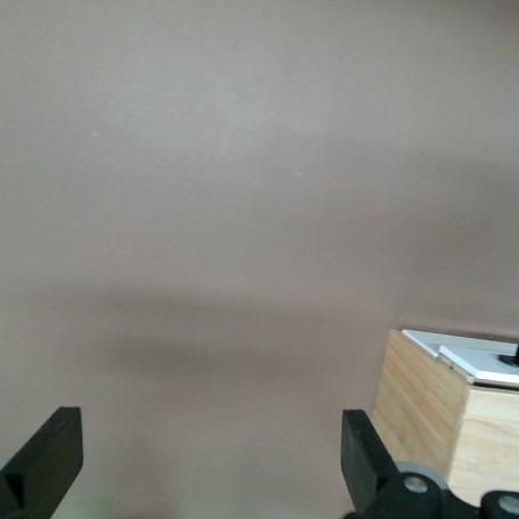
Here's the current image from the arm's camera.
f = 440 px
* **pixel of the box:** (443, 412)
